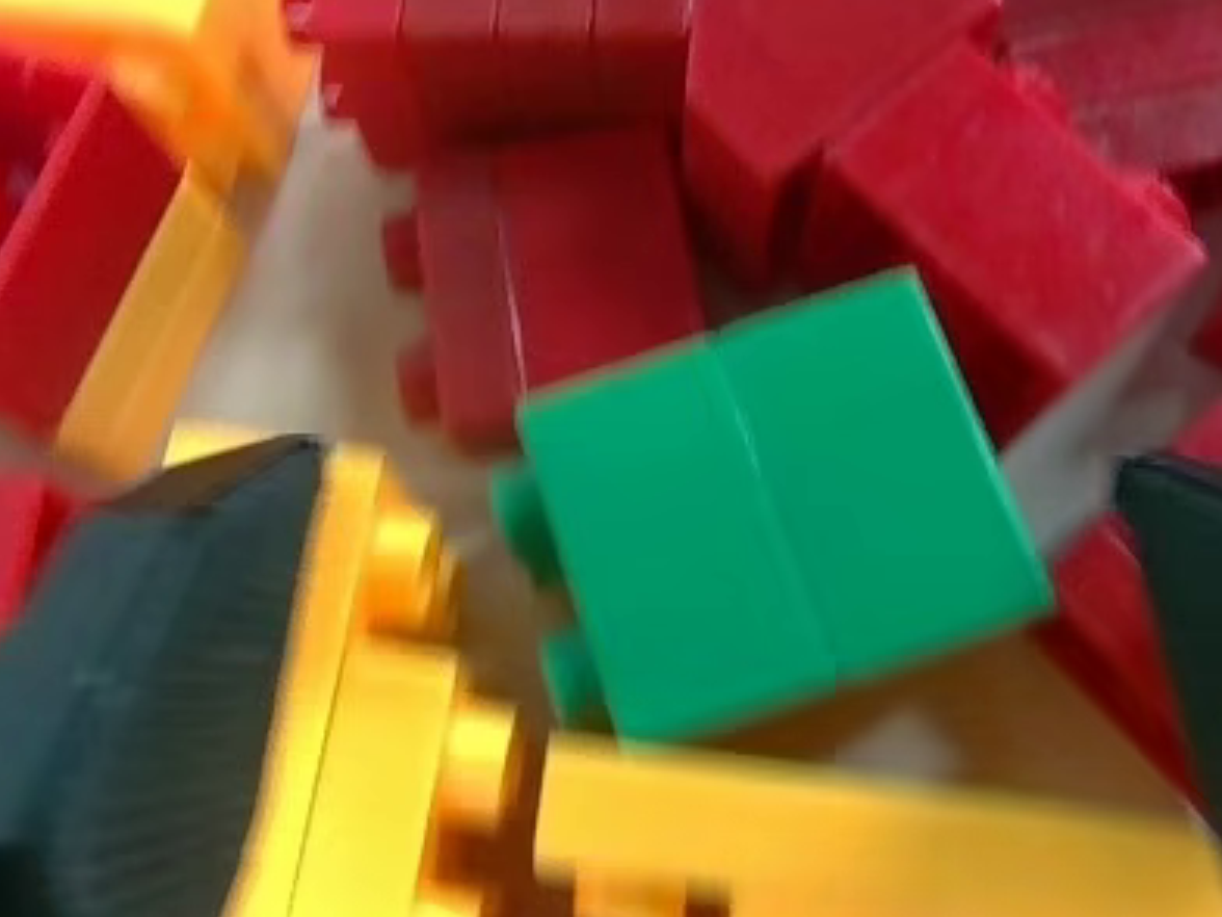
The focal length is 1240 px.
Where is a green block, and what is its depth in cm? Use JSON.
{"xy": [880, 475], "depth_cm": 9.8}
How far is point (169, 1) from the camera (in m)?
0.118
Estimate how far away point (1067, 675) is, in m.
0.119
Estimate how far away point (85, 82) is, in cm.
10.8
